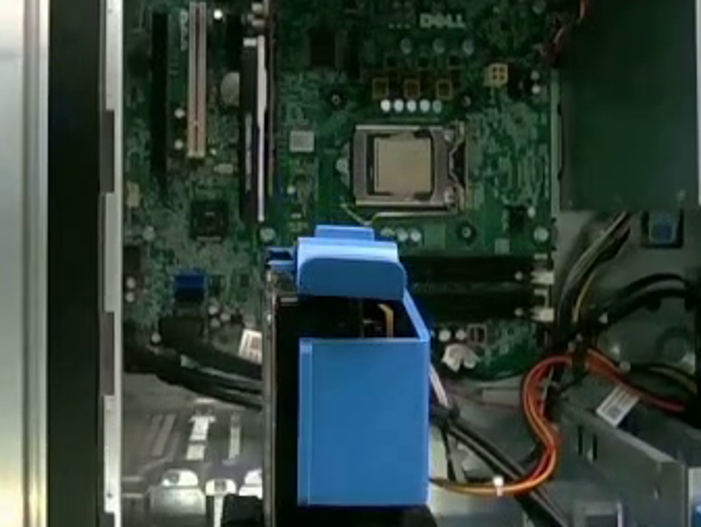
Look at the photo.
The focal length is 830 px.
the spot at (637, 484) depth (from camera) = 38.6 cm
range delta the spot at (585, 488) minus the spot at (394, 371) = 31.2 cm
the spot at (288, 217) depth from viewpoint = 46.1 cm
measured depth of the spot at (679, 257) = 50.0 cm
